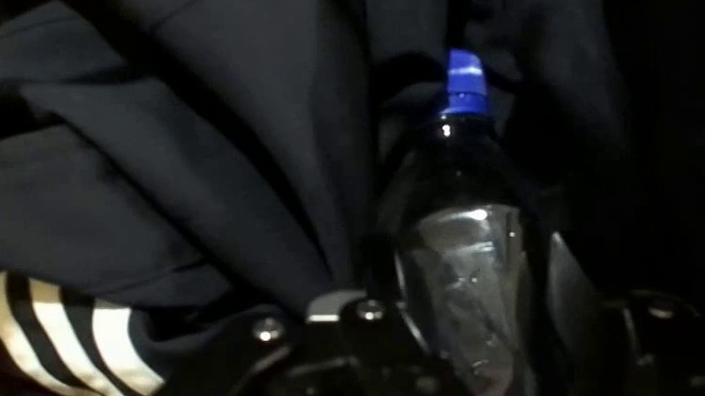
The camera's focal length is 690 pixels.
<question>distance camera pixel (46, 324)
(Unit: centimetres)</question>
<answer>The camera is 16.7 cm from pixel (46, 324).</answer>
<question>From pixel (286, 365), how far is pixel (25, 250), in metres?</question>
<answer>~0.080 m</answer>
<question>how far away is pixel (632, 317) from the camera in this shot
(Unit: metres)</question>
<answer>About 0.123 m from the camera.</answer>
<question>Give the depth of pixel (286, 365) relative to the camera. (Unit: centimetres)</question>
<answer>It's 10.9 cm away.</answer>
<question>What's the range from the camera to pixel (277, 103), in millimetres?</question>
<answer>The depth is 151 mm.</answer>
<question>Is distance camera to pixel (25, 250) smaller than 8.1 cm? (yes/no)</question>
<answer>no</answer>
